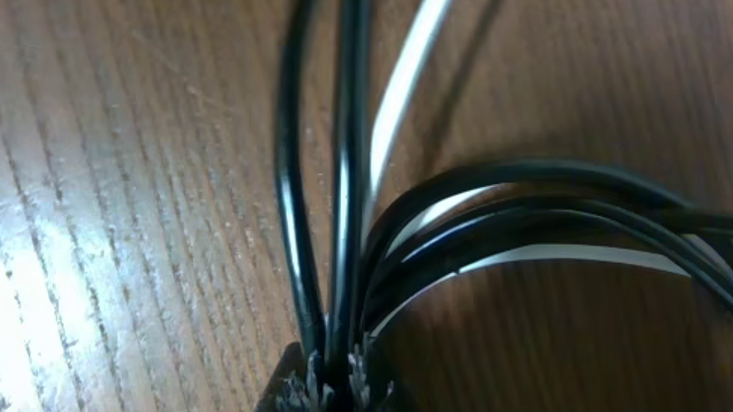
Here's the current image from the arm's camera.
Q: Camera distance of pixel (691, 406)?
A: approximately 4.4 inches
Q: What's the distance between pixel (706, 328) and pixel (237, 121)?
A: approximately 4.3 inches
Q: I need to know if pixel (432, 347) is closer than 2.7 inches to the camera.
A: no
